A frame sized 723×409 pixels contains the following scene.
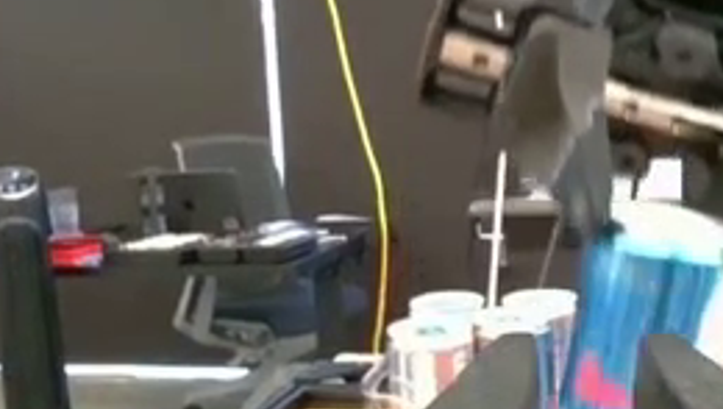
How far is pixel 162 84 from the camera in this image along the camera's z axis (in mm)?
3382

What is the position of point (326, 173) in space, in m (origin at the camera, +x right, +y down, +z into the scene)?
(-0.109, -0.106, 3.224)

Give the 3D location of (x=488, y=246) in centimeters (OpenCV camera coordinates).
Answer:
(16.3, 5.3, 113.1)

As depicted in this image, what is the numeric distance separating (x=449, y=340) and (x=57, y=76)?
3241 millimetres

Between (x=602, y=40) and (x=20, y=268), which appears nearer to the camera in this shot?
(x=602, y=40)

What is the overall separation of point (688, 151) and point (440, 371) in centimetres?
22.7

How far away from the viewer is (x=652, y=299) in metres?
0.242

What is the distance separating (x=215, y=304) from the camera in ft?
9.943

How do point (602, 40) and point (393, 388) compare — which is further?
point (393, 388)

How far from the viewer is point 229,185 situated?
2.396 metres

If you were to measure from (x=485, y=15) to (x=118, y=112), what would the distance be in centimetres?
326.0

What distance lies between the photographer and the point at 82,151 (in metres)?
3.511

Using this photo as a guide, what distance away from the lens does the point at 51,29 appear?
348.1 cm

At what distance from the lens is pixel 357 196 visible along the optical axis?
319.4 centimetres

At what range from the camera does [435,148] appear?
121.91 inches

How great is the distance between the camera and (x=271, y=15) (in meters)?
3.219

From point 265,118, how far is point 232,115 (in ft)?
0.417

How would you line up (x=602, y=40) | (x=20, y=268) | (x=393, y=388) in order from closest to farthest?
1. (x=602, y=40)
2. (x=393, y=388)
3. (x=20, y=268)

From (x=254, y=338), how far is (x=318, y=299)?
1.127 ft

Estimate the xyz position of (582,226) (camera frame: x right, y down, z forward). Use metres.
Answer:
(0.069, 0.007, 0.273)

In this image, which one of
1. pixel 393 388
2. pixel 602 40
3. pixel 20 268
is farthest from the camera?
pixel 20 268

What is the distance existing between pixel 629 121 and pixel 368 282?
281.7cm
